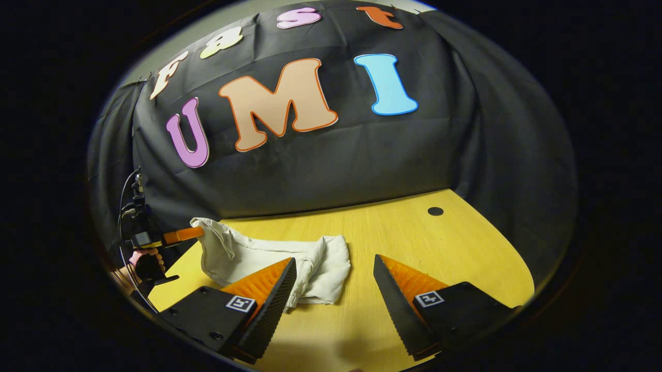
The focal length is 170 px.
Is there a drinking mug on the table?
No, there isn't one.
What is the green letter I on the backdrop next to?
The I is blue, and it's next to the M.
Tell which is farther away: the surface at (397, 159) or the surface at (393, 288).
the surface at (397, 159)
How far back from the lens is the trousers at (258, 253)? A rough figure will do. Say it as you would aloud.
forty-four centimetres
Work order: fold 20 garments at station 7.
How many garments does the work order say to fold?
The work order says to fold 20 garments.
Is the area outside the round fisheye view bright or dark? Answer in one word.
Dark
